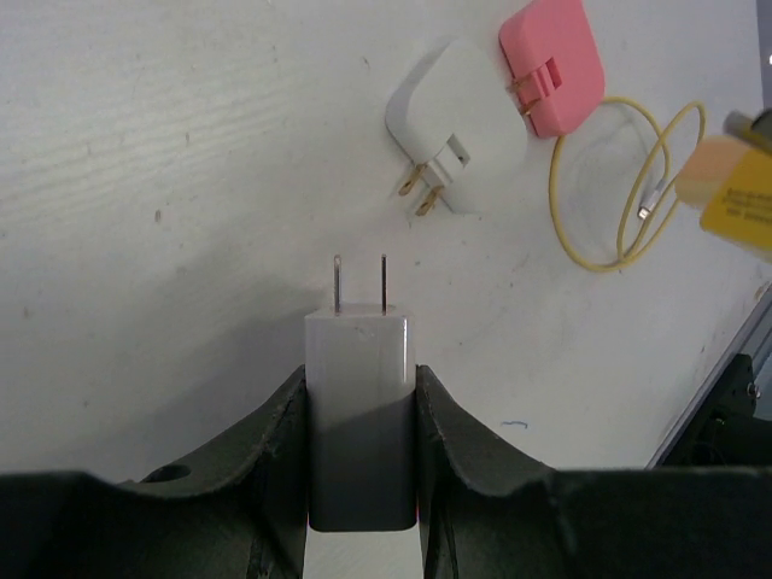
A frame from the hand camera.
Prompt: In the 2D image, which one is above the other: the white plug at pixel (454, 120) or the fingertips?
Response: the white plug at pixel (454, 120)

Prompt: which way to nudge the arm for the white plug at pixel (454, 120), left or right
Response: right

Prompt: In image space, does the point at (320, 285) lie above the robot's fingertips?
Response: yes

